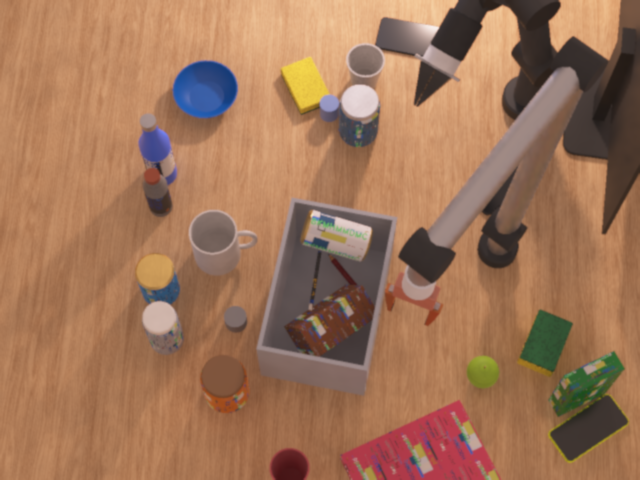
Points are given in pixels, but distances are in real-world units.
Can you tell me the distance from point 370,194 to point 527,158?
1.543ft

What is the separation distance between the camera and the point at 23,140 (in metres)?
2.597

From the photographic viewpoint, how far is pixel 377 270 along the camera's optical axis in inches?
97.89

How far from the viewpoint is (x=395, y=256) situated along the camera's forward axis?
8.203ft

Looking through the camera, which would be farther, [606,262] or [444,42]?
[606,262]

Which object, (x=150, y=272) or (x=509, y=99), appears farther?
(x=509, y=99)

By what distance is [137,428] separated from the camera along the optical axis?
93.43 inches

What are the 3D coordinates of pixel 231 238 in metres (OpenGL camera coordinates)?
(-0.175, 0.003, -2.511)

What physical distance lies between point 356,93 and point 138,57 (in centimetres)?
49.7

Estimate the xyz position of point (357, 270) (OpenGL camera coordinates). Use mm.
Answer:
(73, -60, -2486)

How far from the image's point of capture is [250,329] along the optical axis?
2445mm

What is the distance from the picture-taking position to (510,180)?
2.552m

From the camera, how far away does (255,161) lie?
2.578 m

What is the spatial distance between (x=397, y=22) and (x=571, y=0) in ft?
1.244

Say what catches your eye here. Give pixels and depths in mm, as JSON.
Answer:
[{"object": "can", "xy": [336, 235], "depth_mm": 2313}, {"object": "cylinder", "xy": [235, 319], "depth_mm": 2416}]

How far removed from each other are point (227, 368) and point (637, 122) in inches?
33.42

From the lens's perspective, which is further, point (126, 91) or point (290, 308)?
point (126, 91)

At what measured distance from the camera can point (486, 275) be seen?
2485 millimetres
